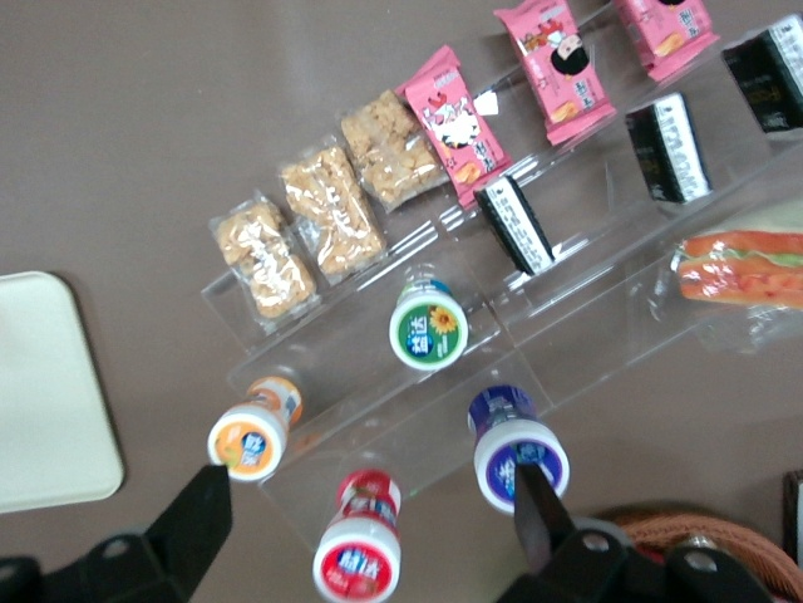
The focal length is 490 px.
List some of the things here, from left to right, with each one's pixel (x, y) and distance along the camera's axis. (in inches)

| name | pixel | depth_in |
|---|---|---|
| white plastic board | [58, 446] | 21.7 |
| pink snack packet | [438, 96] | 15.9 |
| clear plastic tray | [561, 331] | 19.9 |
| pink snack packet | [569, 91] | 15.8 |
| brown woven basket | [660, 530] | 19.7 |
| pink snack packet | [666, 35] | 15.5 |
| wrapped sandwich | [755, 258] | 11.4 |

